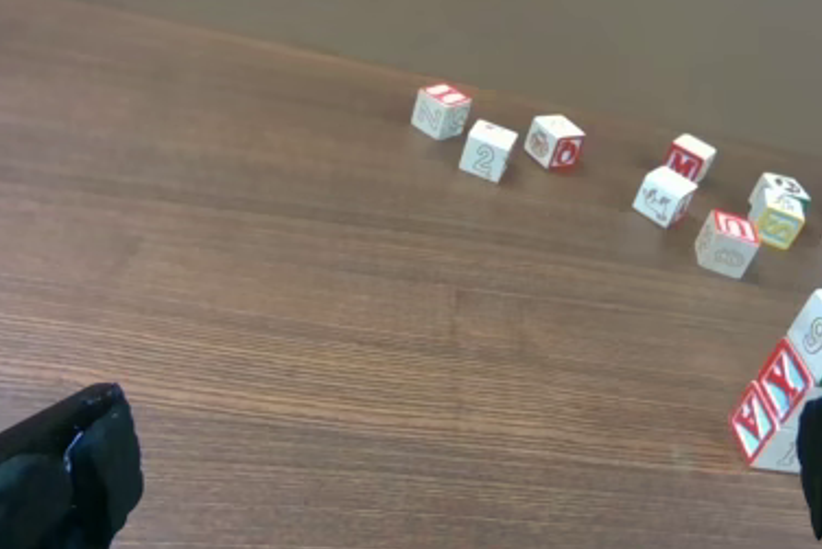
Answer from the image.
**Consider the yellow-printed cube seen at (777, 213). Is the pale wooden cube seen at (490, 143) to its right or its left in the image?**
left

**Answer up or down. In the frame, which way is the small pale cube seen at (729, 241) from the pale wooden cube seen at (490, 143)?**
down

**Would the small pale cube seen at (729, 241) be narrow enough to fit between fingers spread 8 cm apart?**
yes

